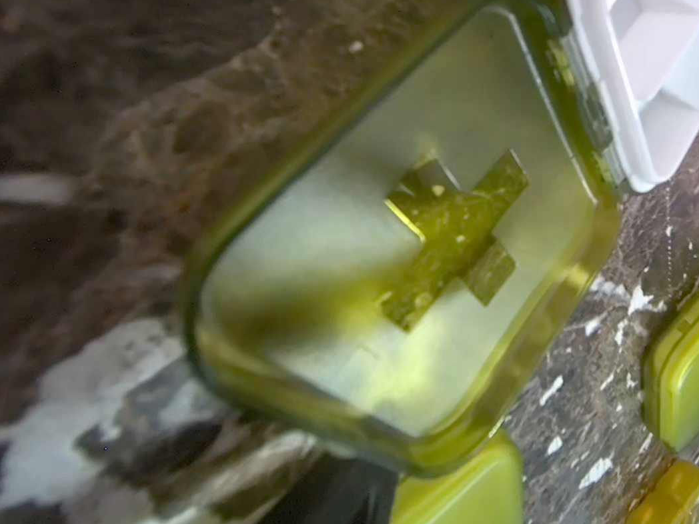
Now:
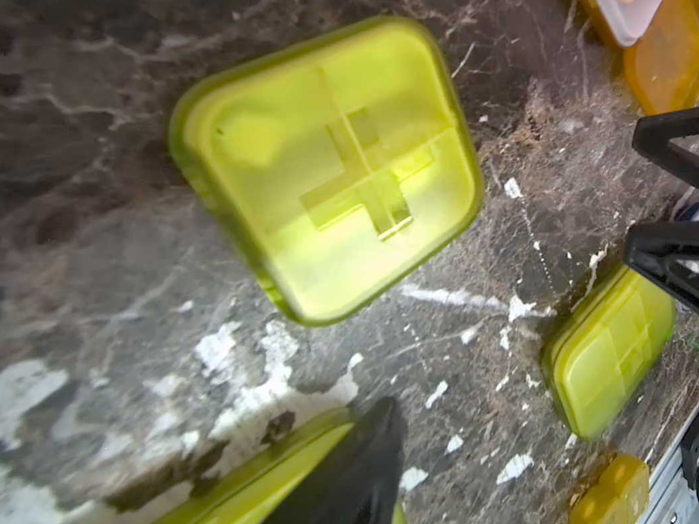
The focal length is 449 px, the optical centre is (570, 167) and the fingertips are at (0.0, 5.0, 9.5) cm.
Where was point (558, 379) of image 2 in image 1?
[664, 382]
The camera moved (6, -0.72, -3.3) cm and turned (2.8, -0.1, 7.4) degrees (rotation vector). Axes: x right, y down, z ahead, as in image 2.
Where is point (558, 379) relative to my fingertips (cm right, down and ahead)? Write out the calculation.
In image 1: (664, 382)
Lens distortion: small
With the camera's turn undone = (664, 382) rotated by (-2.8, 0.1, -7.4) degrees = (696, 395)
Shift in x = 696 - 558 = 138 px
Pixels from centre = 696 - 570 = 126 px
Depth = (focal length * move right - pixels from centre * move ahead) / shift = (449 * 6 - 126 * (-3.3)) / 138 = (2694 - (-415.8)) / 138 = 3109.8 / 138 = 22.5 cm
Right of the camera: about -0.6 cm
Down from the camera: about 9.9 cm
From the fingertips = (right, down, depth) - fingertips = (-0.6, 9.9, 22.5) - (0.0, 5.0, 9.5) = (-0.6, 4.9, 13.0) cm
Between the fingers? no
